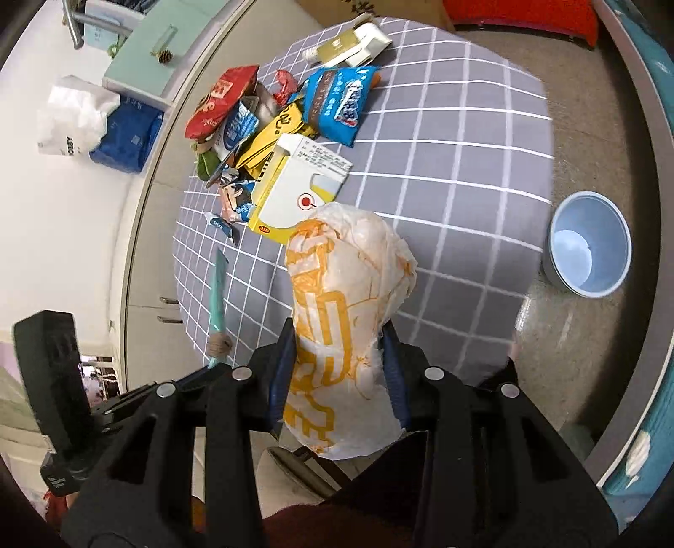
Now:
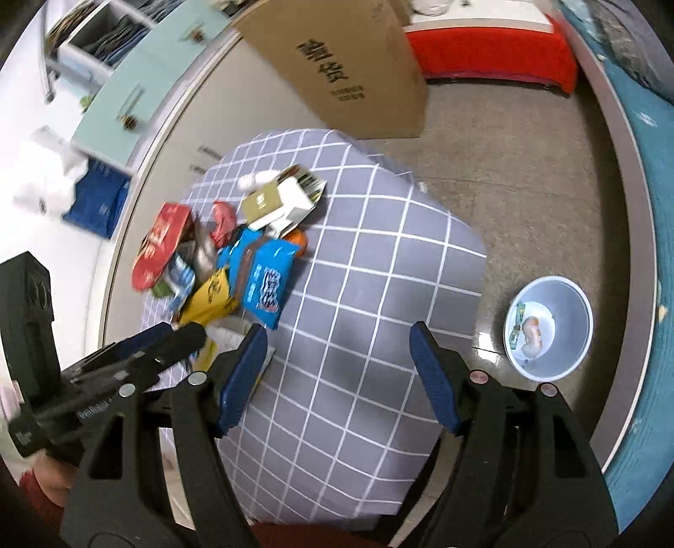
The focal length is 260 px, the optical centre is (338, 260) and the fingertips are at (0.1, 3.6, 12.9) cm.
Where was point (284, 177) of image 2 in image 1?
[360, 24]
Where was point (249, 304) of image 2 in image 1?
[326, 118]
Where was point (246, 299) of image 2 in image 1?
[323, 114]
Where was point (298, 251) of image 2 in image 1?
[373, 82]
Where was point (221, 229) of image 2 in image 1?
[286, 88]
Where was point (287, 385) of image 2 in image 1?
[367, 194]
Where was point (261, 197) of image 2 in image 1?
[337, 41]
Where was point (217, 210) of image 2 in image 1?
[281, 75]
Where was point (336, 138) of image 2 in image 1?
[394, 18]
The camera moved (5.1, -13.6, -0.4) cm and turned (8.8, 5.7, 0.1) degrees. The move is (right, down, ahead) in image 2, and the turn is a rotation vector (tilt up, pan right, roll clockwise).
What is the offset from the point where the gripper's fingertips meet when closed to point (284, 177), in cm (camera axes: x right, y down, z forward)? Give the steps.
In image 1: (360, 24)
Lens distortion: too large to triangulate
Depth ~ 22.8 cm
Right of the camera ~ -5.0 cm
Down from the camera ~ -7.7 cm
Offset = (right, down, depth) - fingertips = (-5.0, -7.7, 22.8) - (0.1, 3.6, 12.9) = (-5.1, -11.3, 9.9) cm
Would the fingertips close on that exact spot? no
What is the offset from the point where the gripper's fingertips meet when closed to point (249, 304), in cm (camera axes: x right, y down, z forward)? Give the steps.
In image 1: (326, 118)
Lens distortion: too large to triangulate
Depth ~ 22.9 cm
Right of the camera ~ -8.3 cm
Down from the camera ~ 4.1 cm
Offset = (right, down, depth) - fingertips = (-8.3, 4.1, 22.9) - (0.1, 3.6, 12.9) = (-8.4, 0.5, 10.0) cm
Would the fingertips close on that exact spot? no
